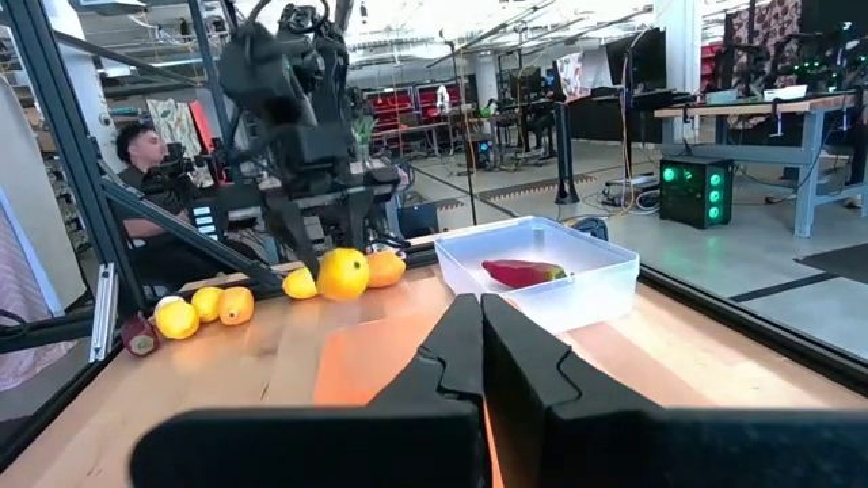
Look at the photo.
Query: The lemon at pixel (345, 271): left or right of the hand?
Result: Left.
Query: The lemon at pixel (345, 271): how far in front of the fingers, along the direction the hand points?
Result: 11.8 in.
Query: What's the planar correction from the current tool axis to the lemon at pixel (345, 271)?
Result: Left: 3.9 in; down: 4.8 in.
